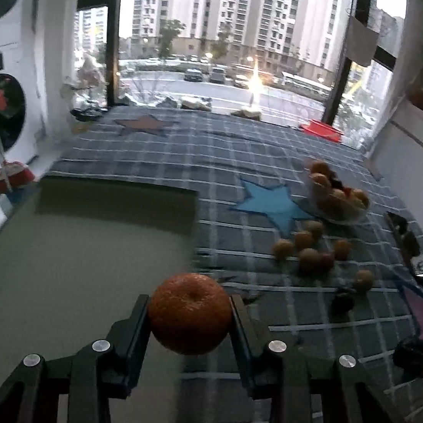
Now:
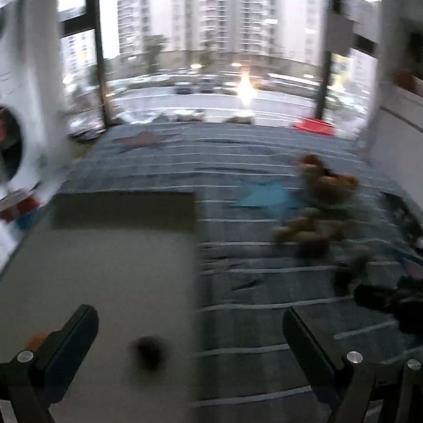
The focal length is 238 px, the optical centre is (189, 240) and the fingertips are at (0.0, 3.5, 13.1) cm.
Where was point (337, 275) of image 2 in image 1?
[337, 299]
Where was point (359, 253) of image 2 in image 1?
[362, 277]
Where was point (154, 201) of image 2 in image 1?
[150, 194]
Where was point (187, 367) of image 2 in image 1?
[168, 388]
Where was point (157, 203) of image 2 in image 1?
[153, 196]
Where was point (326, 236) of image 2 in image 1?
[329, 254]
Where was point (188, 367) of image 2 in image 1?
[169, 388]
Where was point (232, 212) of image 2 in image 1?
[232, 216]
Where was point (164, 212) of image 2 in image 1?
[158, 208]
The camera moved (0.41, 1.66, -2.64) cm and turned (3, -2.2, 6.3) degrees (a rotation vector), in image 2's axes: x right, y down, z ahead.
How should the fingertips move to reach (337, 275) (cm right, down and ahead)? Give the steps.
Same point in image 1: (337, 299)
Lens distortion: too large to triangulate
Depth by eye ≈ 22.7 cm
Right of the camera ≈ 16.4 cm
Down from the camera ≈ 3.9 cm
Offset = (right, down, depth) − fingertips = (16.4, 3.9, 22.7) − (0.0, 3.5, 13.1) = (16.4, 0.4, 9.6) cm
Is that point where the fingertips would close? no
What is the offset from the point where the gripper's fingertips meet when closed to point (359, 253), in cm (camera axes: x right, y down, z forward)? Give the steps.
Same point in image 1: (362, 277)
Lens distortion: too large to triangulate
Depth by eye ≈ 24.8 cm
Right of the camera ≈ 21.8 cm
Down from the camera ≈ 1.6 cm
Offset = (right, down, depth) − fingertips = (21.8, 1.6, 24.8) − (0.0, 3.5, 13.1) = (21.8, -1.9, 11.7) cm
Is that point where the fingertips would close? no
